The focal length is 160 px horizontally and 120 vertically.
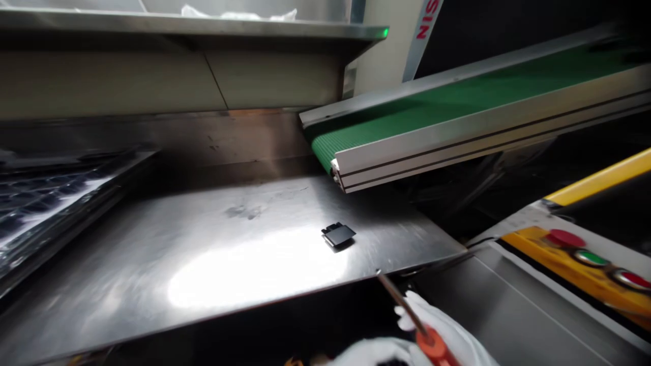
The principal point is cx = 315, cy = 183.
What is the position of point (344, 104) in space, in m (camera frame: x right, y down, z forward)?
(0.093, -0.337, 0.517)

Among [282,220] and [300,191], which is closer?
[282,220]

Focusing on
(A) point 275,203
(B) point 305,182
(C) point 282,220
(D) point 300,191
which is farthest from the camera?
(B) point 305,182

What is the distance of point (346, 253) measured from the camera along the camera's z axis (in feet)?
0.955

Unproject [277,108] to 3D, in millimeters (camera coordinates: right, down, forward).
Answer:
(-127, -336, 538)

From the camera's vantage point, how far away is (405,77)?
56.7 cm

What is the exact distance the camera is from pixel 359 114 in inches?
18.02

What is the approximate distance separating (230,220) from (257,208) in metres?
0.067

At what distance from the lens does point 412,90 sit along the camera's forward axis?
49.4 cm

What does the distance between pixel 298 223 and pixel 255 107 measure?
1.658ft

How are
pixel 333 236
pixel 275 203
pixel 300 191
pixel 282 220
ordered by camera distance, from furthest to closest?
pixel 300 191, pixel 275 203, pixel 282 220, pixel 333 236

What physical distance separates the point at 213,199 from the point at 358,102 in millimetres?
570

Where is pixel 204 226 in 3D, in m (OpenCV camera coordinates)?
(-0.245, 0.123, 0.358)

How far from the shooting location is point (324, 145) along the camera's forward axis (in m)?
0.374

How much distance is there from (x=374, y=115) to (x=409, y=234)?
15.36 inches

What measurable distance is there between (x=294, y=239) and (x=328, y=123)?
426 millimetres

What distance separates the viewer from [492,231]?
408 millimetres

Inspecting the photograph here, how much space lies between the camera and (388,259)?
0.923 feet

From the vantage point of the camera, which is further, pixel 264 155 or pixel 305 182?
pixel 264 155

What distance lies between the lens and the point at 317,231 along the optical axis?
33.6 centimetres

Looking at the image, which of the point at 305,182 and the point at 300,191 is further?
the point at 305,182

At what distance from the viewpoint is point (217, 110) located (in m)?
0.511

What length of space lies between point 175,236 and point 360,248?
372 millimetres
